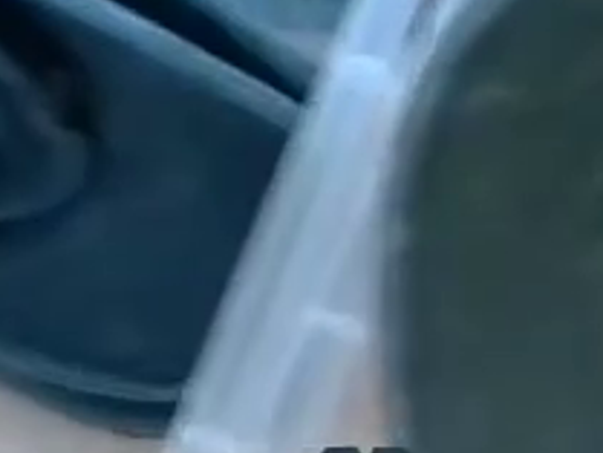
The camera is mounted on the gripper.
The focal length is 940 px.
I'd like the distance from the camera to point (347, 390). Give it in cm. The depth is 19.1 cm.
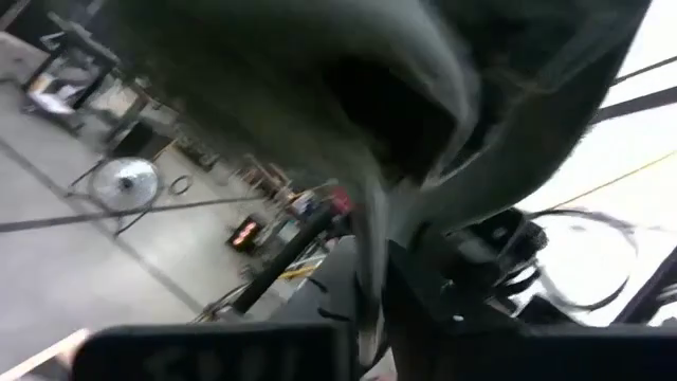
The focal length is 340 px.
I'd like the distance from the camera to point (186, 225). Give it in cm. The depth is 393.3 cm.
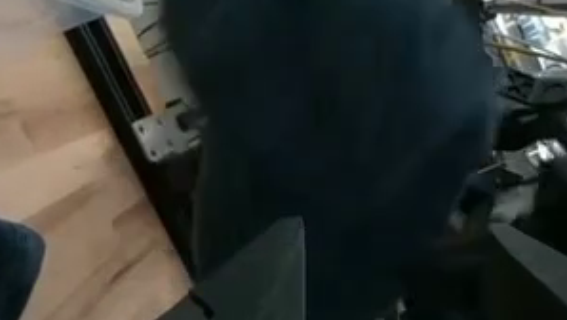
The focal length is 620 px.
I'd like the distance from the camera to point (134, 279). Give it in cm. The depth is 63.7 cm.
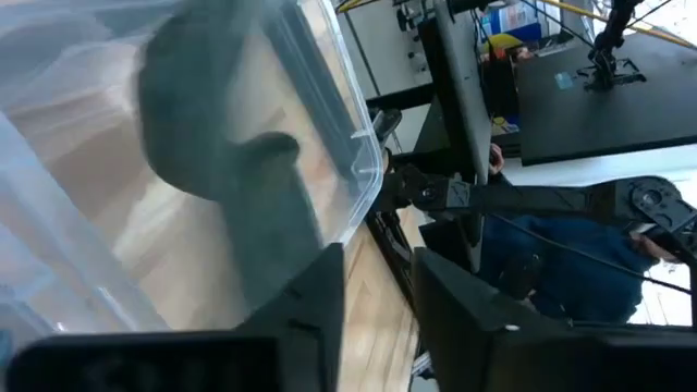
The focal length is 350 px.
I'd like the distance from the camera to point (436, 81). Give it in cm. The depth is 77.6 cm.
